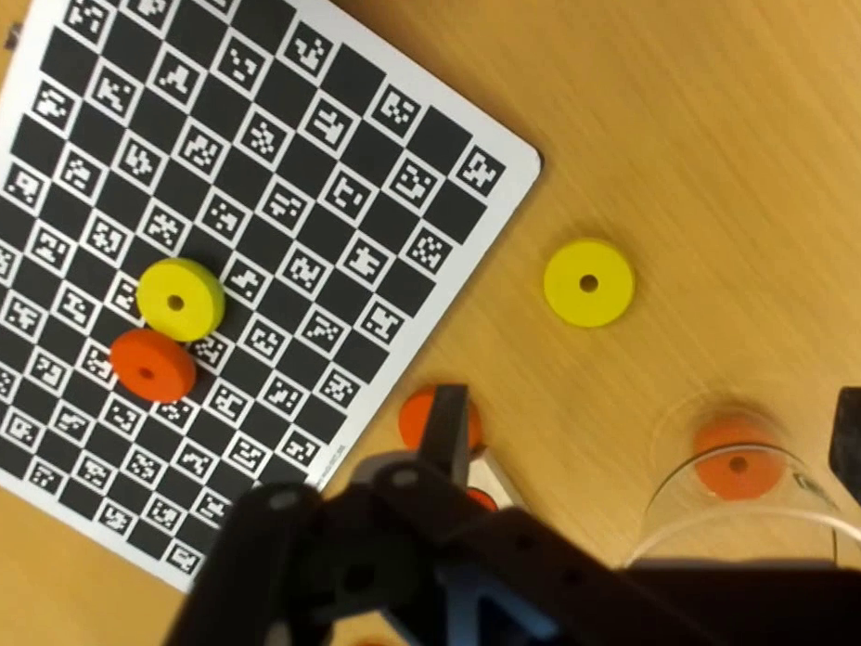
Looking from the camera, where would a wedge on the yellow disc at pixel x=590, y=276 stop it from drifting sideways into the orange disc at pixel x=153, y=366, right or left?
Left

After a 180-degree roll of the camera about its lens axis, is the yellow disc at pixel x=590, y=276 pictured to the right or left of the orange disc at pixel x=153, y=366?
Left

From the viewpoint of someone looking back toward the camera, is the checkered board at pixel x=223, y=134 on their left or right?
Right

